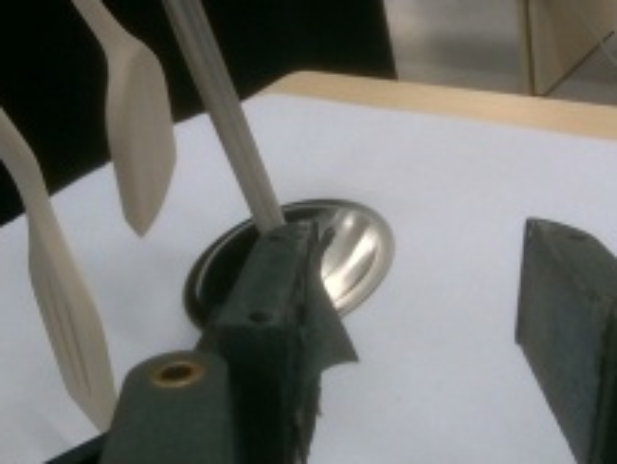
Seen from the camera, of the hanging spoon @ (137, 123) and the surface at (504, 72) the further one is the surface at (504, 72).
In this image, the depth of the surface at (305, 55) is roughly 140 cm.
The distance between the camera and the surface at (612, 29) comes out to 207 cm.
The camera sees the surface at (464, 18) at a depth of 254 cm.
